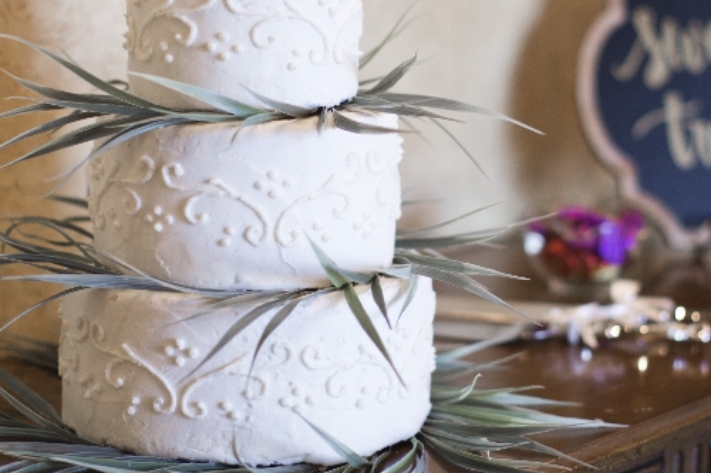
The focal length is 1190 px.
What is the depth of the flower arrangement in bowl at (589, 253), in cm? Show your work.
Edges: (522, 243), (637, 243)
True size ≈ 16.7 cm
Apparent size = 637 − 522 = 115 px
Distance = focal length × true size ÷ apparent size = 1190 × 16.7 ÷ 115 = 172.8 cm
